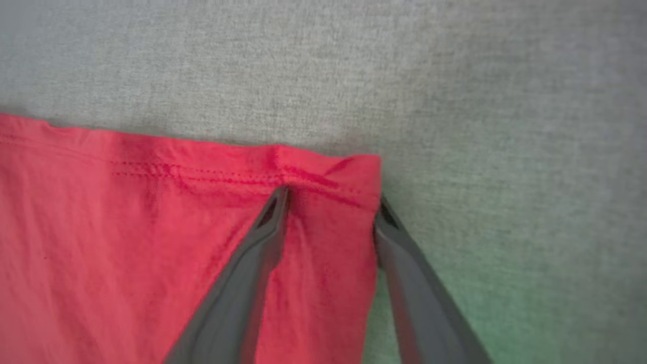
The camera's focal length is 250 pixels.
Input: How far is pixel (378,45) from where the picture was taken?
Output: 3.6 inches.
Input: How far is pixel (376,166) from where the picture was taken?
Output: 3.5 inches.
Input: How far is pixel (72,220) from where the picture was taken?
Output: 5.0 inches.
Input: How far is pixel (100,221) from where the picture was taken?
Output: 4.7 inches.
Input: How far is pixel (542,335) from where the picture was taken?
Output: 3.3 inches.
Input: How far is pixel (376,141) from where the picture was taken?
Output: 3.7 inches.
